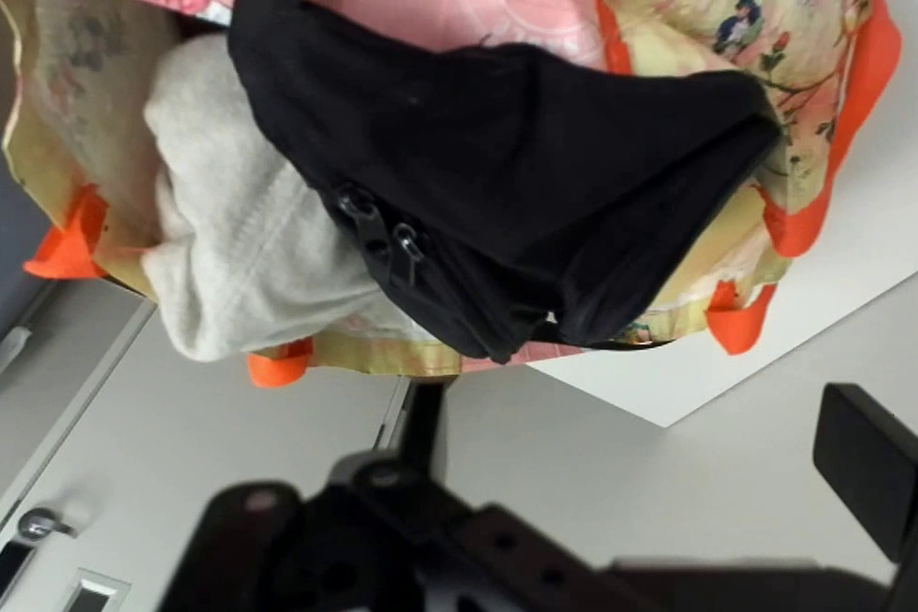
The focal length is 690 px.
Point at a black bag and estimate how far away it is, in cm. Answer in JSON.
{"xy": [526, 176], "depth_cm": 22.7}
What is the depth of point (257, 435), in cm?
203.8
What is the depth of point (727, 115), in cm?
24.2
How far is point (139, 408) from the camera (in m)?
1.928
